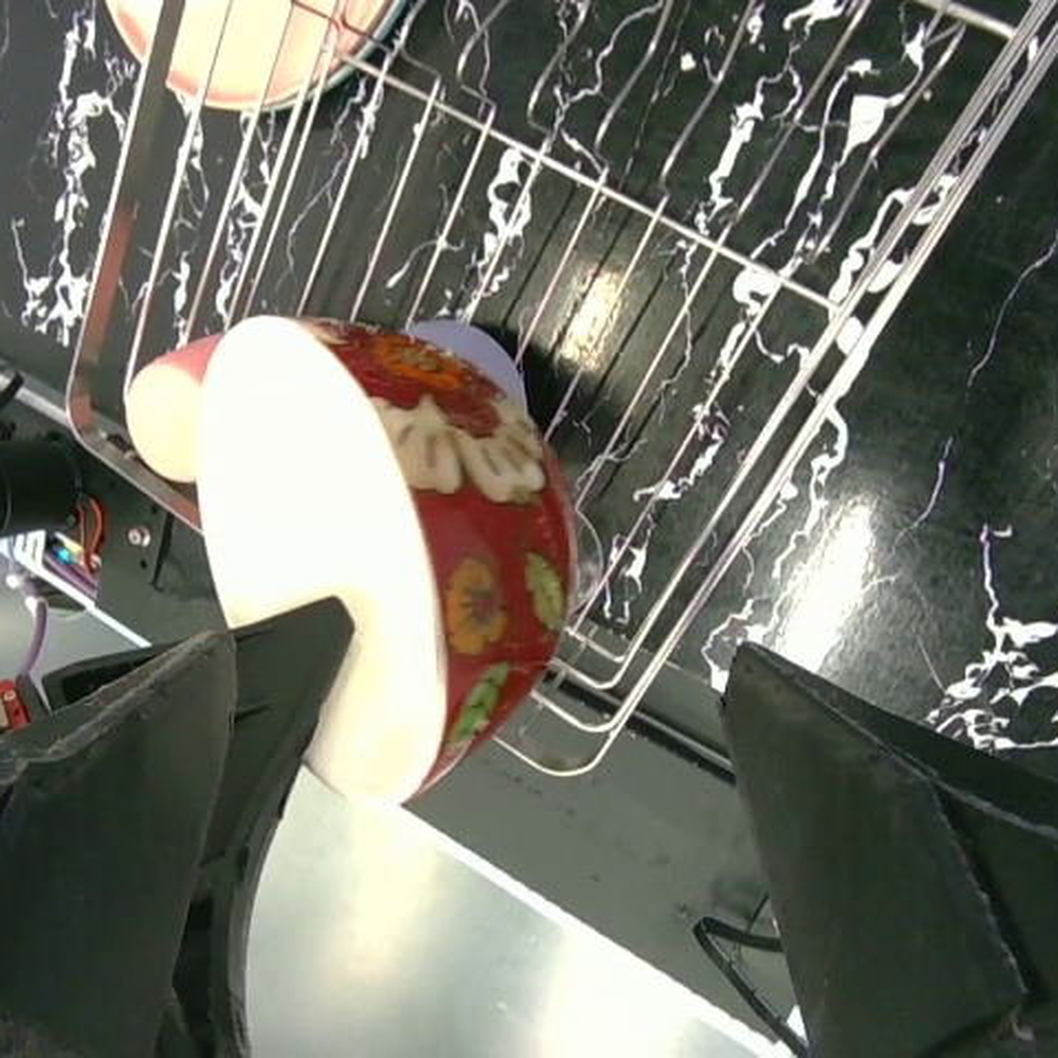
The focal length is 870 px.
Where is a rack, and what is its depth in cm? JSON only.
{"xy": [748, 258], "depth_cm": 35.7}
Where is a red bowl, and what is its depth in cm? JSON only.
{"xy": [380, 479], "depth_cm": 15.9}
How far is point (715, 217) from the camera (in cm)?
38.0
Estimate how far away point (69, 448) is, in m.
0.571
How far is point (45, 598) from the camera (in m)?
0.628
